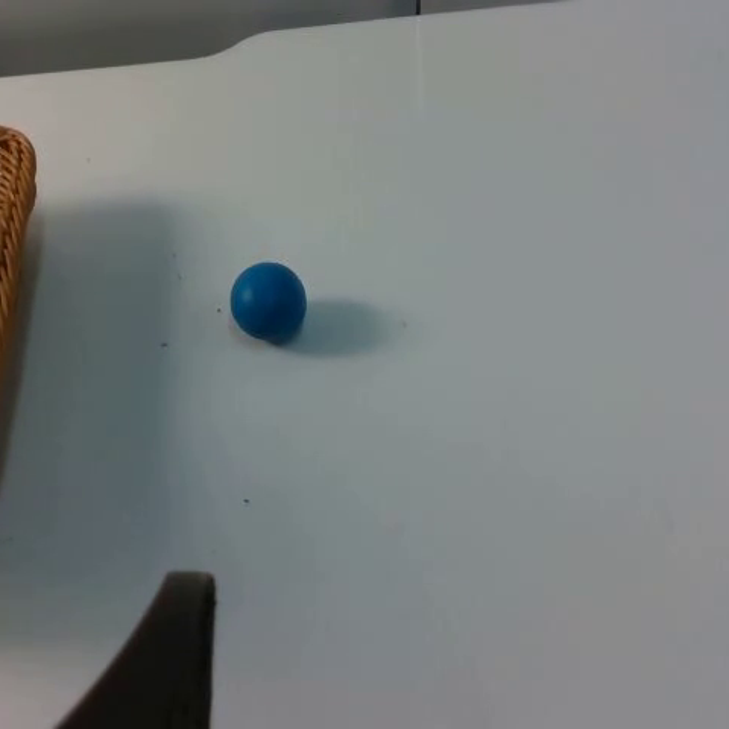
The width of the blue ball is 4.0 centimetres.
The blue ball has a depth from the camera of 49.0 centimetres.
